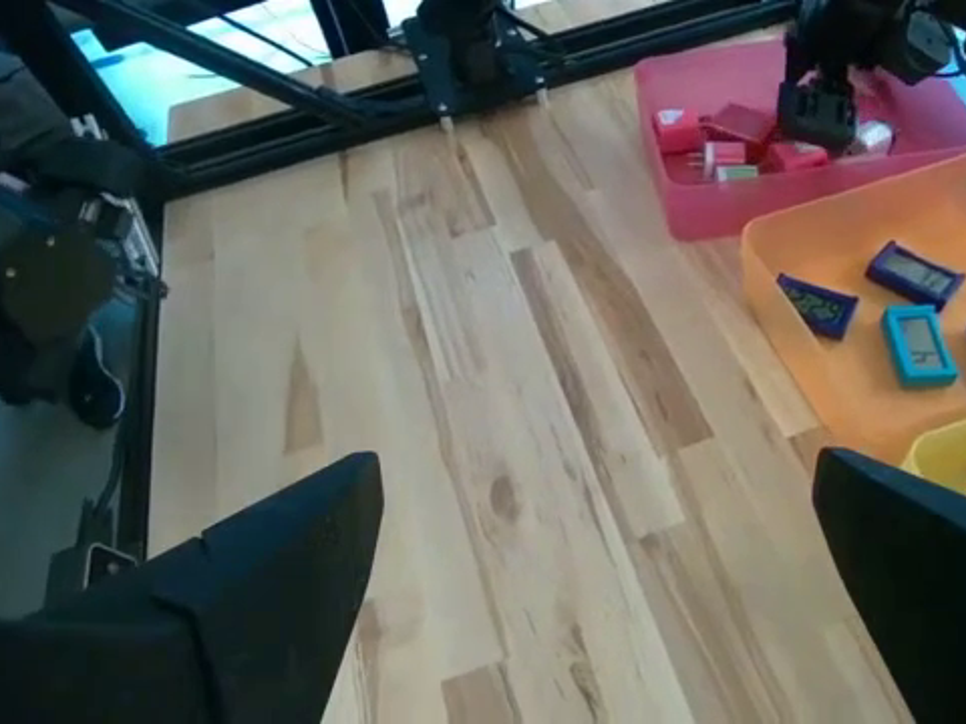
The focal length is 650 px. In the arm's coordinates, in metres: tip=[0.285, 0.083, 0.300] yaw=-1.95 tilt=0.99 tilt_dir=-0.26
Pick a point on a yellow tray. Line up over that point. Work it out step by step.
Yellow tray: at (954, 455)
Spot straight below the gripper: (670, 717)
Offset right in the picture ≈ 0.187 m
Offset up in the picture ≈ 0.134 m
Picture right, in the arm's axes = (cos(yaw), sin(yaw)) = (cos(-1.95), sin(-1.95)) = (-0.370, -0.929)
Picture up, in the arm's axes = (-sin(yaw), cos(yaw)) = (0.929, -0.370)
Move = offset right × picture right + offset up × picture up = 0.187 × (-0.370, -0.929) + 0.134 × (0.929, -0.370) = (0.055, -0.223) m
Target = tip + move = (0.285, 0.083) + (0.055, -0.223) = (0.340, -0.140) m
Distance to move = √(0.055² + (-0.223)²) = 0.230 m
Lined up already (within 0.02 m)? 0.230 ≥ 0.02, so no
